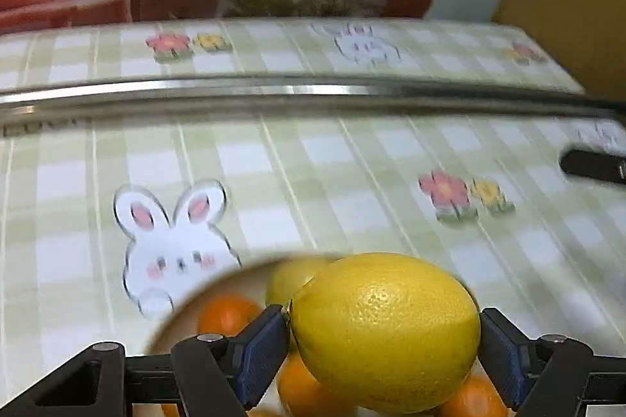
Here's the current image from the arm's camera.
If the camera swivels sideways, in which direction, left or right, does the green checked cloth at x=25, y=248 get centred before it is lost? Left
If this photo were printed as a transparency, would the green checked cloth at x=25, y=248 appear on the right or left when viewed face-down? Right
